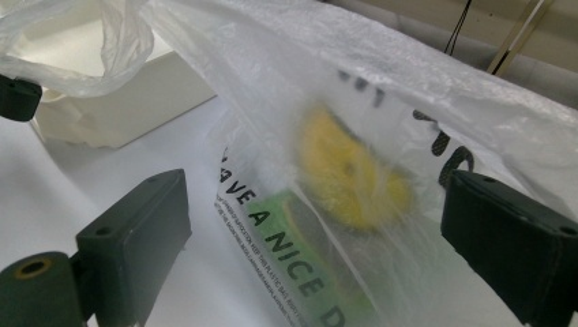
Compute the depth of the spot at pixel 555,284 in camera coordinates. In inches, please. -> 2.4 inches
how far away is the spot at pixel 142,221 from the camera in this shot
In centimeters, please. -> 6.7 centimeters
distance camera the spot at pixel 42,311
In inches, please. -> 1.9 inches
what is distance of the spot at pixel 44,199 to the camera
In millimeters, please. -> 249 millimeters
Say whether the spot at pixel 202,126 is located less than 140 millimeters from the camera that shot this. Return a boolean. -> False
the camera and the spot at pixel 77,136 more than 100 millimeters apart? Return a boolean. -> True
